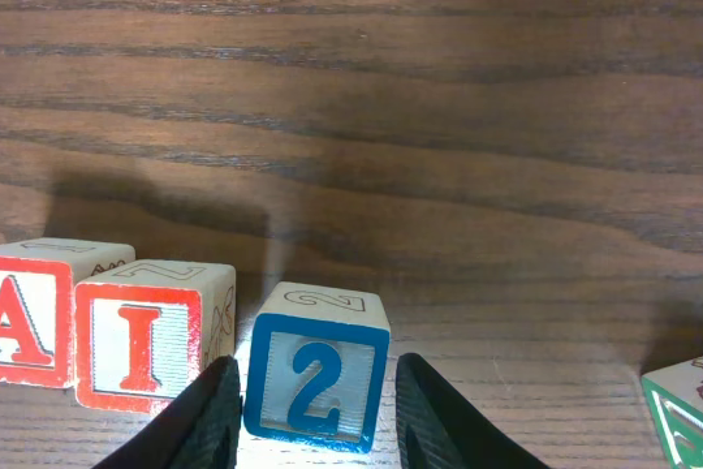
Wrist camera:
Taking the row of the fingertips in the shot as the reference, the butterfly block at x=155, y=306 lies above it.
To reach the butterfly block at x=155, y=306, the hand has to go left.
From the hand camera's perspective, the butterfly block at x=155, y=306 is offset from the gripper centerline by 17 millimetres up.
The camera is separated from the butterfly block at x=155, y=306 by 93 millimetres.
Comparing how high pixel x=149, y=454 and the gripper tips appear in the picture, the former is lower.
